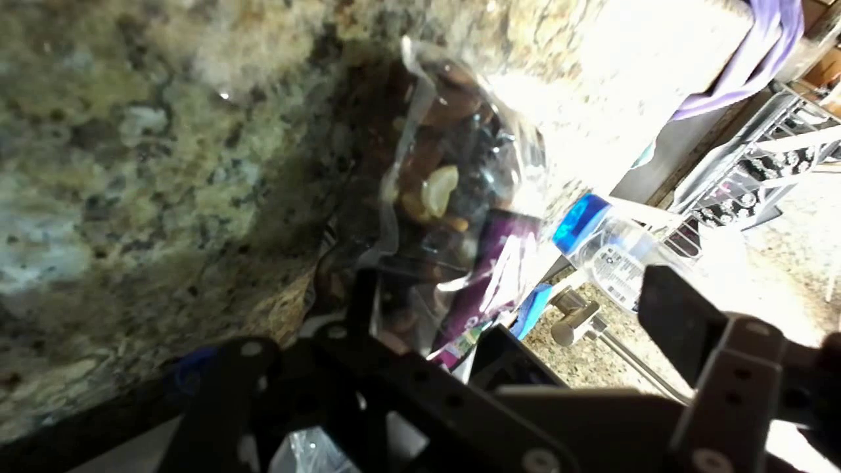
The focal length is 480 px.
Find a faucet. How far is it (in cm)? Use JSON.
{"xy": [575, 318], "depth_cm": 90.5}
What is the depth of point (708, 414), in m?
0.080
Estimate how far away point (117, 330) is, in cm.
16.2
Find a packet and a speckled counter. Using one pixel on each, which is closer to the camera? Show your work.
Packet: at (453, 191), depth ≈ 15.3 cm
Speckled counter: at (131, 165), depth ≈ 12.3 cm
Compare the depths: 12.3 < 15.3
Closer to the camera: speckled counter
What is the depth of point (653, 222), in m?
0.845
